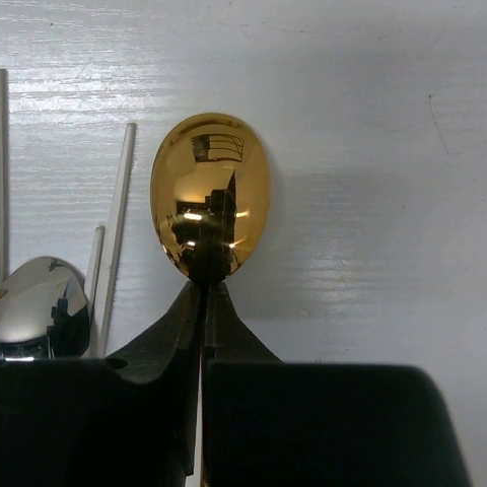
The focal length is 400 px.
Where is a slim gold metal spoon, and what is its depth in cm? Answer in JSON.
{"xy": [209, 187], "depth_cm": 12.6}
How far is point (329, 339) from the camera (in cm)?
16.3
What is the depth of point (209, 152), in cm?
12.6
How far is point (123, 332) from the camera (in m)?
0.159
